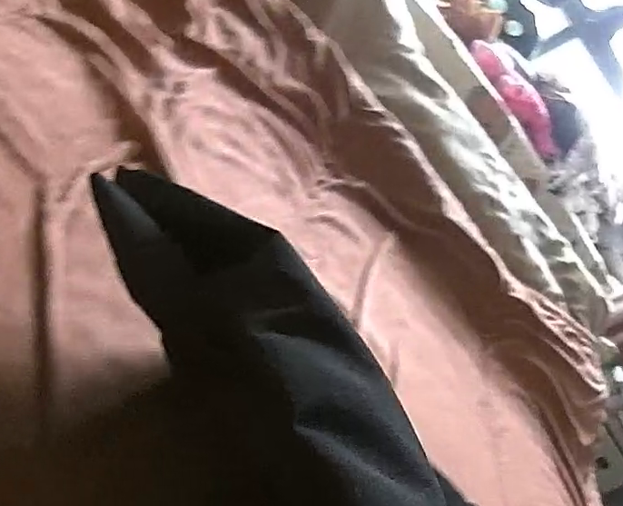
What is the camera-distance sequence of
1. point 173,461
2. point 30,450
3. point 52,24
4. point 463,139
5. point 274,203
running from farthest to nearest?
point 463,139, point 274,203, point 52,24, point 173,461, point 30,450

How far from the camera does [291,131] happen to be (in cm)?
74.8

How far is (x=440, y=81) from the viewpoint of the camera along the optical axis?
45.87 inches

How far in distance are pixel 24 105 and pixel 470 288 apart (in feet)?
2.384

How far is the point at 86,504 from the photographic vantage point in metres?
0.244

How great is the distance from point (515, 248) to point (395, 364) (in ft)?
2.029

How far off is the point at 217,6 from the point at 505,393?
2.425ft

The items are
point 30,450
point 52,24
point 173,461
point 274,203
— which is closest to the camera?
point 30,450

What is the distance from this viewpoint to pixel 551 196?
1.691m

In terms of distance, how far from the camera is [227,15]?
2.427ft

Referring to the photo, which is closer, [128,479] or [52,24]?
[128,479]

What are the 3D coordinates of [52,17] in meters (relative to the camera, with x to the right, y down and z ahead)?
(-0.253, -0.245, 0.471)

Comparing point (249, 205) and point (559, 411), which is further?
point (559, 411)

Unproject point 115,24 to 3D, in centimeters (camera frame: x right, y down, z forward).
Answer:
(-20.8, -25.2, 53.3)

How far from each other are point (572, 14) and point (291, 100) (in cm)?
171.7

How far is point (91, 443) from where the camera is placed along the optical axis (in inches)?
10.63

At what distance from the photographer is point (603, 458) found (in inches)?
62.47

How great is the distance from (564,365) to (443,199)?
407 millimetres

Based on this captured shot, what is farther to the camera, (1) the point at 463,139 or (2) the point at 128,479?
(1) the point at 463,139

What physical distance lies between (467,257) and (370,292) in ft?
0.978

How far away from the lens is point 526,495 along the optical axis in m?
0.693

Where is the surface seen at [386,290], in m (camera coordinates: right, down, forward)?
(0.094, 0.047, 0.699)

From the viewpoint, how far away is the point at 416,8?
1503mm
